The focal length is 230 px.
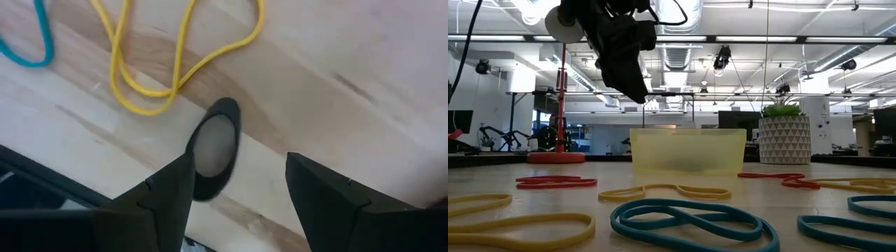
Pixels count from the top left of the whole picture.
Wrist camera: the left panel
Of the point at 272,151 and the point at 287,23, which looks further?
the point at 272,151

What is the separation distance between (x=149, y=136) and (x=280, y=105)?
75 millimetres

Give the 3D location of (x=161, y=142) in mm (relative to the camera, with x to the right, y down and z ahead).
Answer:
(-36, 10, 133)

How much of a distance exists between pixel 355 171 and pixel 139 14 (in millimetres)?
136

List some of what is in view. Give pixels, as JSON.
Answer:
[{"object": "yellow band", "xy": [179, 59]}]

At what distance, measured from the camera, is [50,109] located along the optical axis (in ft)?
0.429

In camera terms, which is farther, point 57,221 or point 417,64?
point 417,64

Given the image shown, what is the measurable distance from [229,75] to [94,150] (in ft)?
0.319

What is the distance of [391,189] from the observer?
0.129 m

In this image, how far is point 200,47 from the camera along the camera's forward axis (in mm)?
104

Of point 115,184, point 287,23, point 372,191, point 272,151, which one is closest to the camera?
point 372,191

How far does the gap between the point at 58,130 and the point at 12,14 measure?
0.063 metres

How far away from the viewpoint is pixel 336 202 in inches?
2.66

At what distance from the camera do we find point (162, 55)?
0.108m

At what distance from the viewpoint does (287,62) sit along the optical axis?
0.338 ft

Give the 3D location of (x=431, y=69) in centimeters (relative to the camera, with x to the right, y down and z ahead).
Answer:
(8.9, -2.4, 9.7)

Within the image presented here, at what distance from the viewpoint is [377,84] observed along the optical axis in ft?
0.338

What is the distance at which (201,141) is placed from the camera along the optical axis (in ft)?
0.422
